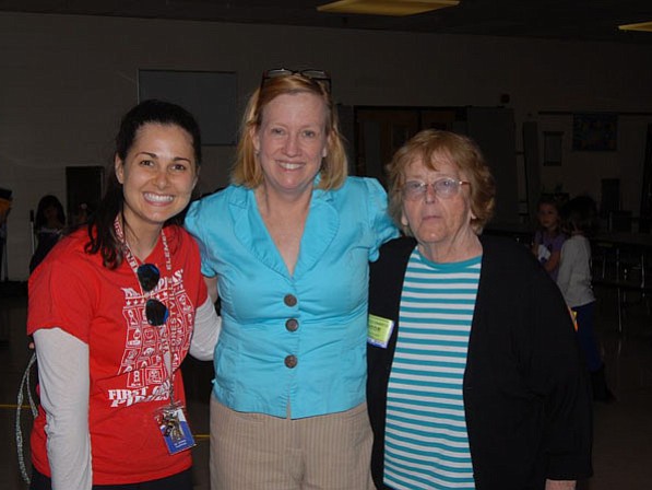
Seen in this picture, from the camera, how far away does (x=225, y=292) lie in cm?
218

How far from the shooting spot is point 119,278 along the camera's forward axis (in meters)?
1.96

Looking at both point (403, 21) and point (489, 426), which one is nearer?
point (489, 426)

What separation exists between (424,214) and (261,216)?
0.43 meters

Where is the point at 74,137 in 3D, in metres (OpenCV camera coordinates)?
(-3.51, -1.50, 11.73)

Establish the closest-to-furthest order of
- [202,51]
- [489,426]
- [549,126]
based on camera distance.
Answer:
[489,426] → [202,51] → [549,126]

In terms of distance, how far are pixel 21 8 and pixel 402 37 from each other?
599 centimetres

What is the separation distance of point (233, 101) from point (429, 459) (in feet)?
36.4

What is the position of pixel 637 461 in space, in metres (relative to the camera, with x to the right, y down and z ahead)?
(1.80, 1.25, 4.80)

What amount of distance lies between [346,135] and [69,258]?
11.4 metres

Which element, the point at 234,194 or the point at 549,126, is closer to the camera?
the point at 234,194

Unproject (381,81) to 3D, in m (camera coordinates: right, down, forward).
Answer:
(0.92, -2.70, 13.77)

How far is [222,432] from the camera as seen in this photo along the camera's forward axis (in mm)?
2188

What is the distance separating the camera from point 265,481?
6.98ft

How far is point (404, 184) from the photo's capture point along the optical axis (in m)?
2.20

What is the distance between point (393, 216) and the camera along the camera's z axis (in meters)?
2.26

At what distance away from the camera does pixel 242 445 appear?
214 centimetres

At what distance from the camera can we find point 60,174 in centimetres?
1171

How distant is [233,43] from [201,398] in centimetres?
784

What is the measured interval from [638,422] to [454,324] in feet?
13.1

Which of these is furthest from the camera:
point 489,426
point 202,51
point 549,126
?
point 549,126

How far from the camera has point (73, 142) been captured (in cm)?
1173

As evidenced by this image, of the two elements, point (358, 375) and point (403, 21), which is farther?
point (403, 21)
